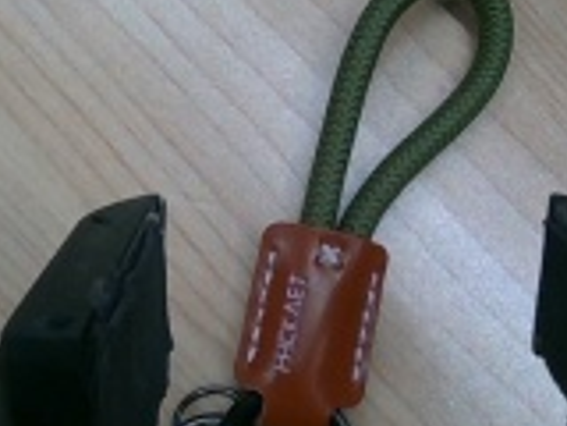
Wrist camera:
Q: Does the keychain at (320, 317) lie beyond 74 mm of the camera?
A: yes
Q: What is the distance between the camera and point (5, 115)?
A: Roughly 164 mm from the viewpoint.
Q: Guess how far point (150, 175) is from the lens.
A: It's about 162 mm away.
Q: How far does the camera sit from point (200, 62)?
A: Approximately 166 mm.
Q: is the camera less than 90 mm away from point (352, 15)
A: no
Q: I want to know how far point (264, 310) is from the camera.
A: The depth is 146 mm.
